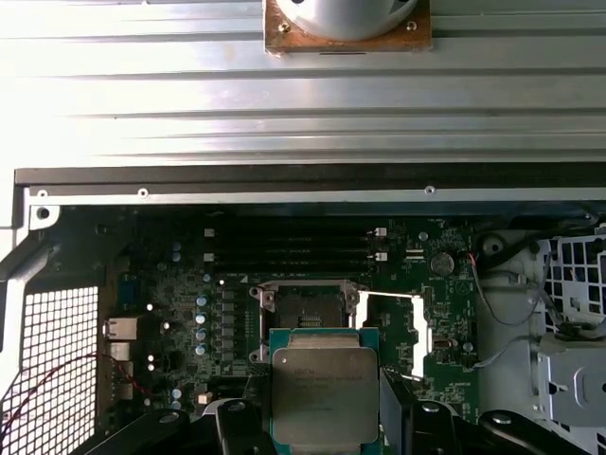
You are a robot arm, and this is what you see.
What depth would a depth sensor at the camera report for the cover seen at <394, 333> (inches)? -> about 12.5 in
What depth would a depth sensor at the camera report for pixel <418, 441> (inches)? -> about 3.7 in
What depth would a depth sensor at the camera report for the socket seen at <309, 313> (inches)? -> about 12.5 in
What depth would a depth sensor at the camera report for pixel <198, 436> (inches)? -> about 4.1 in
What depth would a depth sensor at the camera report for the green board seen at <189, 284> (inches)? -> about 12.7 in
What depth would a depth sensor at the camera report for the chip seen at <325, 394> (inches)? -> about 5.9 in
